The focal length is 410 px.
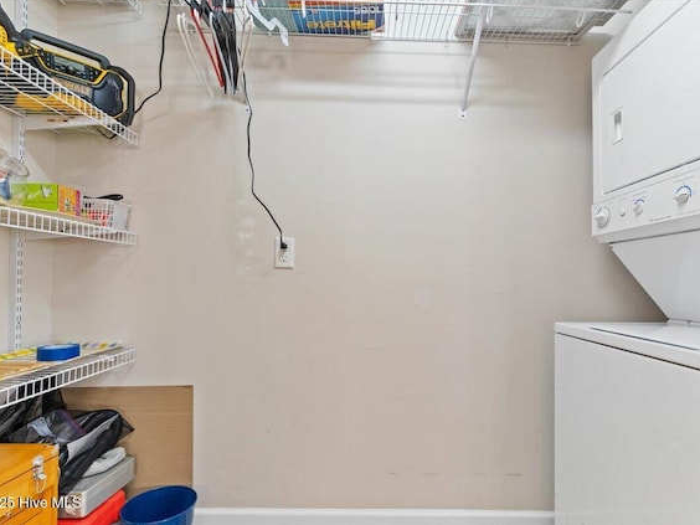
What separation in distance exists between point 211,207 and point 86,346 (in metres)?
0.65

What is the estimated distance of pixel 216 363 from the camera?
150cm

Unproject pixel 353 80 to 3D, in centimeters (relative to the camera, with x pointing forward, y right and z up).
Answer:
(151, 1, 67)

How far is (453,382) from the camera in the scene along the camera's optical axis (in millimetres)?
1485

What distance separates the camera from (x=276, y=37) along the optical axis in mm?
1513

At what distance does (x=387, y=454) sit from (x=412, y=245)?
0.77m

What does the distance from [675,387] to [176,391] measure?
1473mm

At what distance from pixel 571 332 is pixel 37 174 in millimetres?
1826

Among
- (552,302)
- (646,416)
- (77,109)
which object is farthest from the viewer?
(552,302)

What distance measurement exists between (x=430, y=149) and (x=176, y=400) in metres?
1.30

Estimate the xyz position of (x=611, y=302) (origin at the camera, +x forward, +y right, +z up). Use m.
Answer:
(1.48, 0.97, -0.15)

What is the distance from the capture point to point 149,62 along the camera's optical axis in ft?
5.00

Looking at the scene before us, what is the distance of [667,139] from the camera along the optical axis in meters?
1.04

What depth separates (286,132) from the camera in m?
1.51

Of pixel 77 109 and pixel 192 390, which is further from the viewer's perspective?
pixel 192 390

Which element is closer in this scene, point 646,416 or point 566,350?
point 646,416

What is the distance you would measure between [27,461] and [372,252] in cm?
112

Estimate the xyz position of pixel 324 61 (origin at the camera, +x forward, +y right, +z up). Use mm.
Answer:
(1511, -92, 743)

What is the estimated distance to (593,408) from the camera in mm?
1063

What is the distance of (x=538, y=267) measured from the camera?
4.90 ft

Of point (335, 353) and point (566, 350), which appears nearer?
point (566, 350)

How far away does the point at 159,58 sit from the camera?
1.52 m

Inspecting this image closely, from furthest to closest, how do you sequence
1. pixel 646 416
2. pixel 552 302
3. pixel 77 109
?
pixel 552 302, pixel 77 109, pixel 646 416
